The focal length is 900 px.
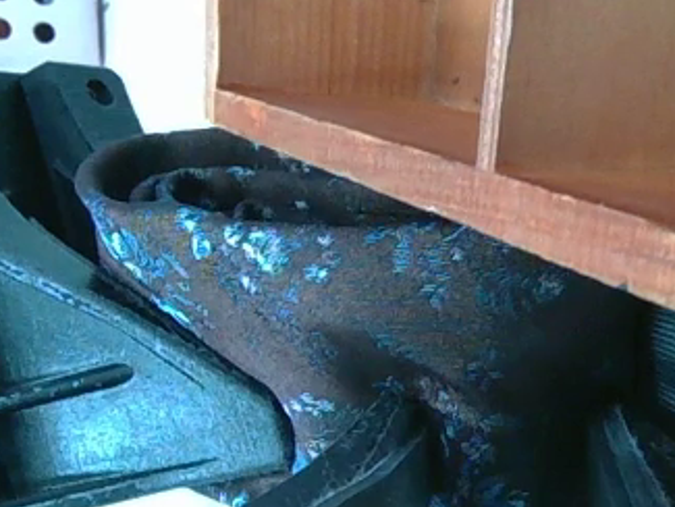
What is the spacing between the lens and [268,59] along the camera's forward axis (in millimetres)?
172

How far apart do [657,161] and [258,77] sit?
0.09 meters

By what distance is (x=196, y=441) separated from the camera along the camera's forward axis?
16.2 centimetres

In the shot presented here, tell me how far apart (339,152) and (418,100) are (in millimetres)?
60

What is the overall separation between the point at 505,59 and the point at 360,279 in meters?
0.05

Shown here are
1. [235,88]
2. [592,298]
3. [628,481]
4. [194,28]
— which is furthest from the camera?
[194,28]

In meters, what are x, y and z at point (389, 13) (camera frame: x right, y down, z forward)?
(0.011, -0.046, 0.179)

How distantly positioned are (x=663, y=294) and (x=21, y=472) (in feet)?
0.48

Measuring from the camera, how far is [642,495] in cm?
9.6

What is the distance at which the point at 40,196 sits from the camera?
8.27 inches

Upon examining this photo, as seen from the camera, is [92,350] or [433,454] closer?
[433,454]

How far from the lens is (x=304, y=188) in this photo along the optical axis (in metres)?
0.16

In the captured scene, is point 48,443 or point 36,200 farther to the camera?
point 36,200

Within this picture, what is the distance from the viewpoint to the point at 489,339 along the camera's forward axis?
0.417ft

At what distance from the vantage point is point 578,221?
0.282ft

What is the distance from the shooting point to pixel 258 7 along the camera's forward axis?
168 millimetres

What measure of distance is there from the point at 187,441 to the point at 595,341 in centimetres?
7.5

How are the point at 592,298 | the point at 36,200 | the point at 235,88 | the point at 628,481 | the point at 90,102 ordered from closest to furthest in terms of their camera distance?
1. the point at 628,481
2. the point at 592,298
3. the point at 235,88
4. the point at 36,200
5. the point at 90,102

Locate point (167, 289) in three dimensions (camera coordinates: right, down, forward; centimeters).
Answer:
(-2.7, 0.6, 16.1)

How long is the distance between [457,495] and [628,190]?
0.193 feet

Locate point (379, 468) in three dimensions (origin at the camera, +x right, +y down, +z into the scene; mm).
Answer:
(5, 26, 109)

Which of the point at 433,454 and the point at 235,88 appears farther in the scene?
the point at 235,88

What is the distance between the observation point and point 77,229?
0.20m
